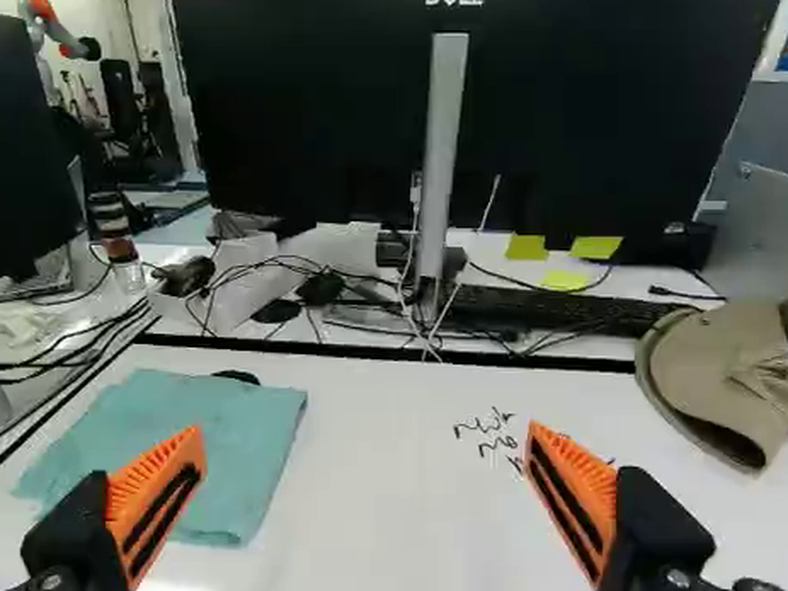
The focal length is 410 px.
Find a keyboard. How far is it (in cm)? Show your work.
Location: (482, 305)
Edge pixels: (451, 305), (655, 322)
Size in pixels = sqrt((655 - 451)^2 + (322 - 305)^2) = 205 px
True size ≈ 31.2 cm
Distance from the camera = focal length * true size / size in pixels = 410 * 31.2 / 205 = 62.4 cm
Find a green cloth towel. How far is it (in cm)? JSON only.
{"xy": [247, 423], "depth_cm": 45.0}
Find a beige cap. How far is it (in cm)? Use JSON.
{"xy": [720, 372], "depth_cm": 53.0}
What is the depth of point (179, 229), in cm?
339.8
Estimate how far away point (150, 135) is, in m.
4.65
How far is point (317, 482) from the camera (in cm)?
40.7
